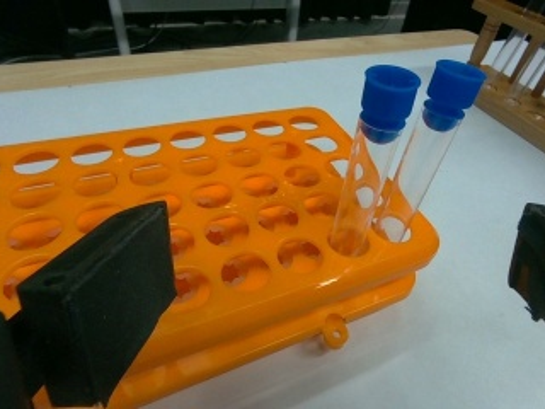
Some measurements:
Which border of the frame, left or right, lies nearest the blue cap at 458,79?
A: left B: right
B
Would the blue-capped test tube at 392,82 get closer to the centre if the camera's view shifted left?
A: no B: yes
A
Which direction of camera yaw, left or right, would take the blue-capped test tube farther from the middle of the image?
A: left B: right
A
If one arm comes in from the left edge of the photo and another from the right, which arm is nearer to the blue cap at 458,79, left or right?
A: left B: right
B
